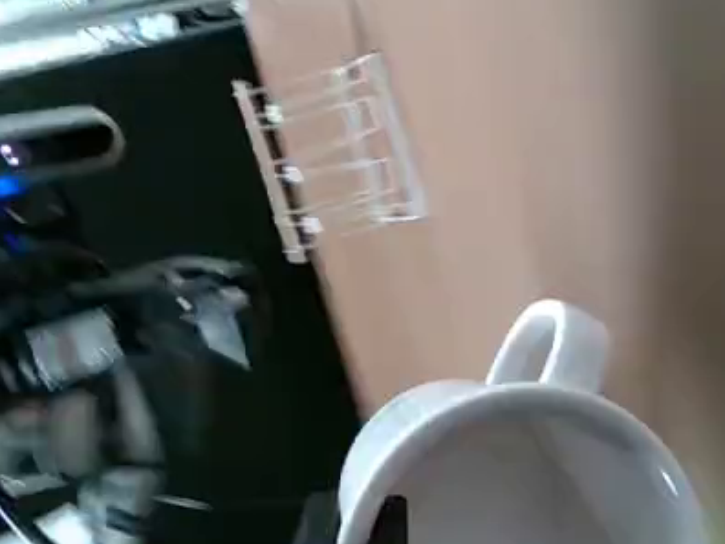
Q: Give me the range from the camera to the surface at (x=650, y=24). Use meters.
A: 0.533
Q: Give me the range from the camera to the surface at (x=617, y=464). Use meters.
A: 0.164
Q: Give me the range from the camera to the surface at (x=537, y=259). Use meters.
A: 0.775
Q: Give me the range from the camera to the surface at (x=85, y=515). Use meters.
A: 0.345
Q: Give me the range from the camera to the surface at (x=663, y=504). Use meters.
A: 0.159
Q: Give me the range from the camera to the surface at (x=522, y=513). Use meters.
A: 0.177
